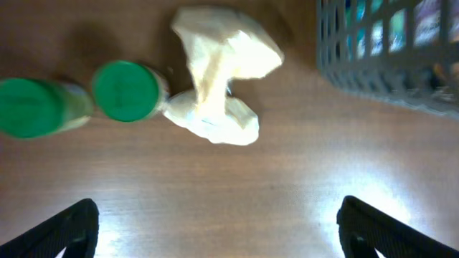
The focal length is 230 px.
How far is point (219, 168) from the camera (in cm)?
35.5
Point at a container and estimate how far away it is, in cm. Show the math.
Pixel: (130, 86)
Edges: (130, 62), (130, 121)
Size in pixels = 121 - 62 = 59 px
Physical size ~ 6.3 cm
Distance from the camera = focal length * physical size / size in pixels = 230 * 6.3 / 59 = 24.6 cm
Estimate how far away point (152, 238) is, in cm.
36.9
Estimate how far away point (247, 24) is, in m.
0.282
